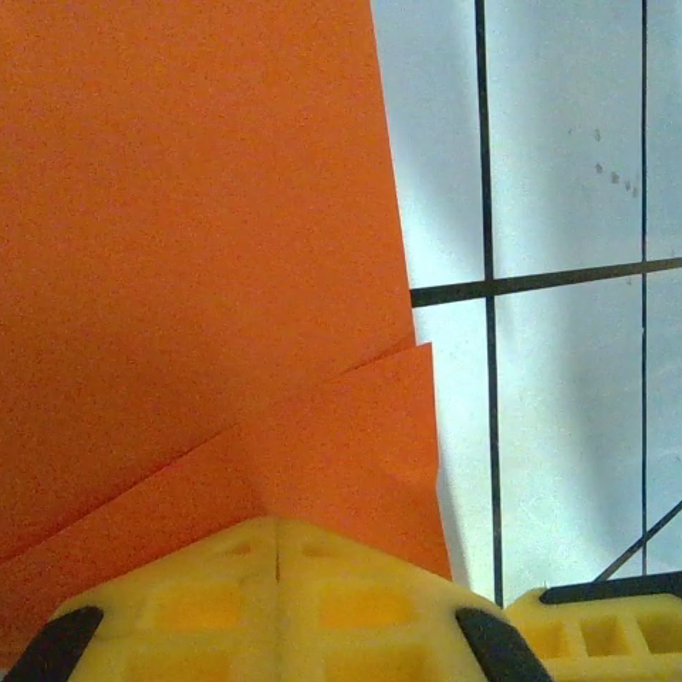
> The creased orange sheet near <341, 455> is on the left or the right of the end effector?
Hmm, right.
